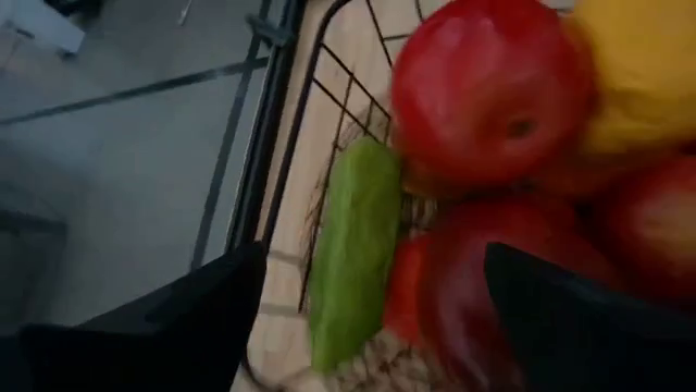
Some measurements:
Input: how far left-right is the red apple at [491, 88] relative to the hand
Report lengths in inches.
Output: 1.4in to the right.
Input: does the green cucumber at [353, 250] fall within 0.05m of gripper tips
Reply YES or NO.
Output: YES.
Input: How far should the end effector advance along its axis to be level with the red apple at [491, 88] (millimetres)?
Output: 26mm.
